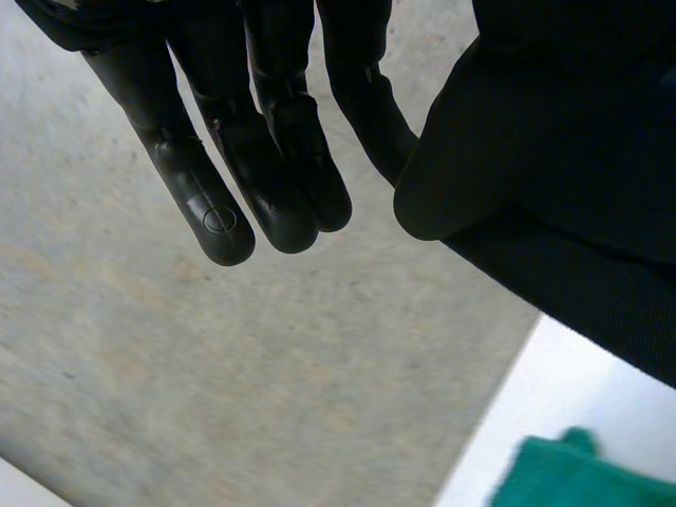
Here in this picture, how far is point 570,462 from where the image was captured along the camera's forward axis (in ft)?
0.871

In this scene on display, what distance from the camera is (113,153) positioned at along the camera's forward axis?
53.8 centimetres

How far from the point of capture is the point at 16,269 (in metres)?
0.536

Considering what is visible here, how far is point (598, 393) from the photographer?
0.312 m

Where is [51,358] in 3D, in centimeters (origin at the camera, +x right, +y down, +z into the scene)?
(-36.9, 13.0, 52.7)

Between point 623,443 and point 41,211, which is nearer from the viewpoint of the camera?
point 623,443

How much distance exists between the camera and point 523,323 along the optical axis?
49.4cm

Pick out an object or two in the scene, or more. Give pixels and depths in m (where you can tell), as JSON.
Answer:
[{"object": "garment", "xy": [590, 211]}, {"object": "green cloth", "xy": [571, 475], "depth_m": 0.257}]

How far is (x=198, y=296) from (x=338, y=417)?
0.752 feet

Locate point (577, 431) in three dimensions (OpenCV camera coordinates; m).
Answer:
(0.169, 0.124, 0.292)

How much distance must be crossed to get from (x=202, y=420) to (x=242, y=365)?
0.085 meters

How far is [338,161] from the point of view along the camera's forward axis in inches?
20.47

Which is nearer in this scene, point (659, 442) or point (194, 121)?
point (659, 442)

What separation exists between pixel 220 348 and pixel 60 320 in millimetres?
213

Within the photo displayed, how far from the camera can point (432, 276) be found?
19.85 inches

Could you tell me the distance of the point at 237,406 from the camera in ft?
1.670

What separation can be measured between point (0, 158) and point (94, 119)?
0.452 feet
